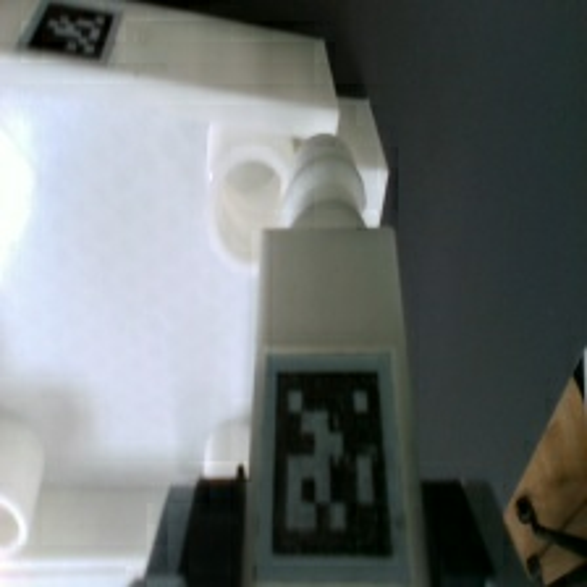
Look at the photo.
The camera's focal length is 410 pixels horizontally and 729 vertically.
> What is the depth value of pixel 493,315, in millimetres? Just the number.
221
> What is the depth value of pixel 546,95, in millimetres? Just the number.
173
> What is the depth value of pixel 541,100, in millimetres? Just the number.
174
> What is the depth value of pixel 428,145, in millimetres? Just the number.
176
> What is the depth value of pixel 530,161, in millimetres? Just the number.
185
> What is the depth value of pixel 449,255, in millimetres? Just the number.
201
